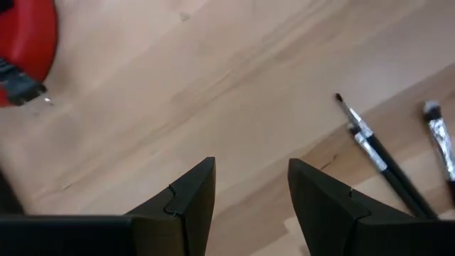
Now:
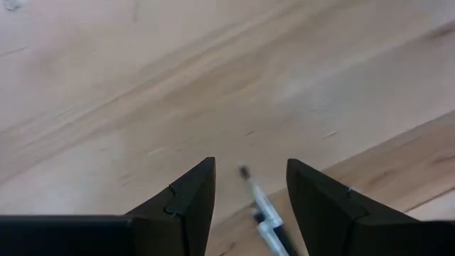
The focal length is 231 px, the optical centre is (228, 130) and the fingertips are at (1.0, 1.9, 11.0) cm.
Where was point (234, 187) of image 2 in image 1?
[331, 109]
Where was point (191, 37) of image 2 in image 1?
[291, 13]
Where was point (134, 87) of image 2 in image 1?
[257, 51]
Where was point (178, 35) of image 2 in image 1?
[282, 13]
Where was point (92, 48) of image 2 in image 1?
[229, 32]
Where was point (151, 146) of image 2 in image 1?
[273, 88]
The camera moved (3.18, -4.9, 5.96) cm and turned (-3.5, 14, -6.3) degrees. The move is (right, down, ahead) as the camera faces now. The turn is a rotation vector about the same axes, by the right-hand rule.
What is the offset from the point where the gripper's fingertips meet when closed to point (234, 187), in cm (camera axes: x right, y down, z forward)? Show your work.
Match in image 1: (331, 109)
Lens distortion: small
Corrected for the turn = (331, 109) rotated by (3.5, -14, 6.3) degrees = (272, 104)
Parallax in y = 104 - 187 = -83 px
Pixels from centre = 104 - 130 = -26 px
Depth = (focal length * move down - pixels from centre * move ahead) / parallax = (231 * (-4.9) - (-26) * 5.96) / (-83) = (-1131.9 - (-154.96)) / (-83) = -976.94 / (-83) = 11.8 cm
Right of the camera = (x - centre x) * depth / focal length = (234 - 228) * 11.8 / 231 = 0.3 cm
Down from the camera = (y - centre y) * depth / focal length = (187 - 130) * 11.8 / 231 = 2.9 cm
From the fingertips = (right, down, depth) - fingertips = (0.3, 2.9, 11.8) - (1.0, 1.9, 11.0) = (-0.7, 1.0, 0.8) cm
Would closing now pinch that exact spot? maybe
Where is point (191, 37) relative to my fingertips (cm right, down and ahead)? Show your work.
Match in image 1: (291, 13)
Lens distortion: small
Corrected for the turn = (291, 13) rotated by (3.5, -14, 6.3) degrees = (247, 5)
Parallax in x = 247 - 191 = 56 px
Pixels from centre = 247 - 228 = 19 px
Depth = (focal length * move right - pixels from centre * move ahead) / parallax = (231 * 3.18 - 19 * 5.96) / 56 = (734.58 - 113.24) / 56 = 621.34 / 56 = 11.1 cm
Right of the camera = (x - centre x) * depth / focal length = (191 - 228) * 11.1 / 231 = -1.8 cm
Down from the camera = (y - centre y) * depth / focal length = (37 - 130) * 11.1 / 231 = -4.5 cm
From the fingertips = (right, down, depth) - fingertips = (-1.8, -4.5, 11.1) - (1.0, 1.9, 11.0) = (-2.8, -6.4, 0.1) cm
Would closing now pinch that exact spot? no
